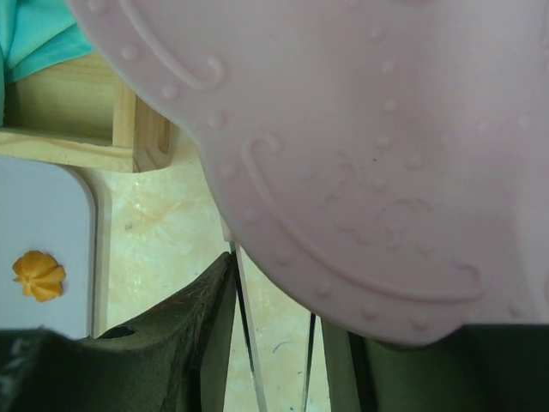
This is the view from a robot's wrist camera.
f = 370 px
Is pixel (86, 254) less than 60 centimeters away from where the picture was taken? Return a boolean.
True

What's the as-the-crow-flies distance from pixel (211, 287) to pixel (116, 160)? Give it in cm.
About 16.2 centimeters

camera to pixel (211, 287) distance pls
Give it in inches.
About 4.1 inches

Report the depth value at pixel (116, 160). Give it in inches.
About 9.3 inches

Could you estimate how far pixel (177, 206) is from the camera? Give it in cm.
About 29.0 centimeters

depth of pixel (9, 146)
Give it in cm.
About 24.7 centimeters

